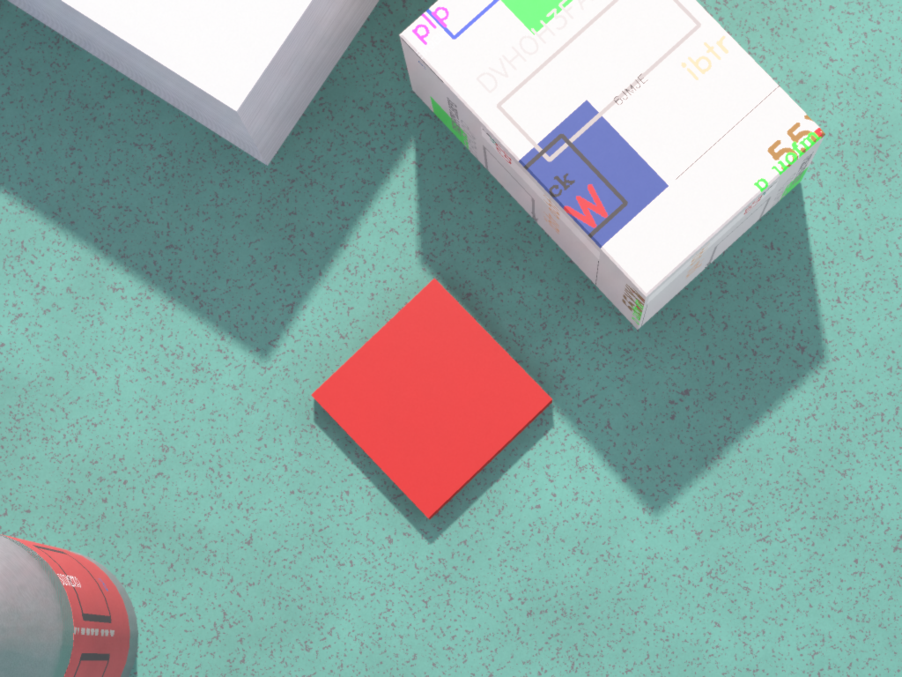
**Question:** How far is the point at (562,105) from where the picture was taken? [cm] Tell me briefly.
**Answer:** The camera is 68 centimetres from the point at (562,105).

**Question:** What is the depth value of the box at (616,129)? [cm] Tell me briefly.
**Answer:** Roughly 67 centimetres from the viewpoint.

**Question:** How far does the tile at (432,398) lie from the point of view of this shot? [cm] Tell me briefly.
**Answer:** The camera is 72 centimetres from the tile at (432,398).

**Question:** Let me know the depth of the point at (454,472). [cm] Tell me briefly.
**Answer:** About 72 centimetres.

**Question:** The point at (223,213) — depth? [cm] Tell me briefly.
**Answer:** I'd estimate 75 centimetres.

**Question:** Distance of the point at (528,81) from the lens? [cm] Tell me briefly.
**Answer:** Looks like 68 centimetres.

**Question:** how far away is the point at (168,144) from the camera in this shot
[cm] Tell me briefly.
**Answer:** The point at (168,144) sits about 75 centimetres away.

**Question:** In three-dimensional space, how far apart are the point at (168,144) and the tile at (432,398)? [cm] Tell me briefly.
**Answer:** They're about 13 centimetres apart.

